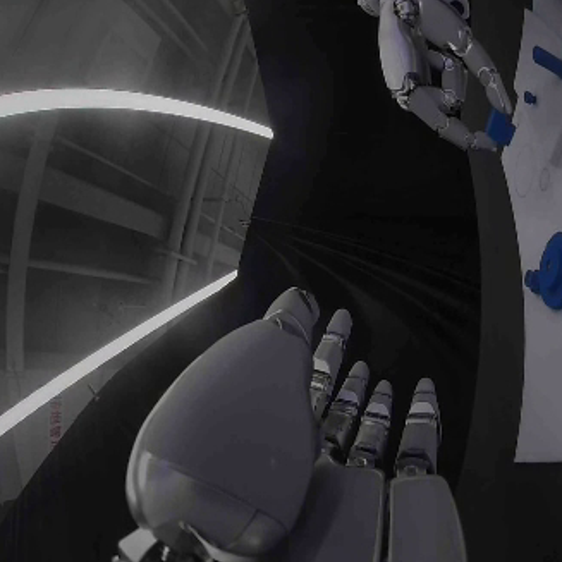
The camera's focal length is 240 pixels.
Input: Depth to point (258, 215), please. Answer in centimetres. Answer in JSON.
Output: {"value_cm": 153.4}
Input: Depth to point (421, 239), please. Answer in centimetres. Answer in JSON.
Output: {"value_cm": 103.2}
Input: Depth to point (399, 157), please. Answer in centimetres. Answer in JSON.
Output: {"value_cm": 110.4}
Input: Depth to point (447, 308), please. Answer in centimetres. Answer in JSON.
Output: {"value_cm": 85.2}
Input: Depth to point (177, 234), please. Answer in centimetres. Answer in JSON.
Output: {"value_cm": 249.1}
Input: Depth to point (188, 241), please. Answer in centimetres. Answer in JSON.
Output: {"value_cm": 262.8}
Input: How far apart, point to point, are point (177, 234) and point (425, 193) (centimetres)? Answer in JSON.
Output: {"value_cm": 237.2}
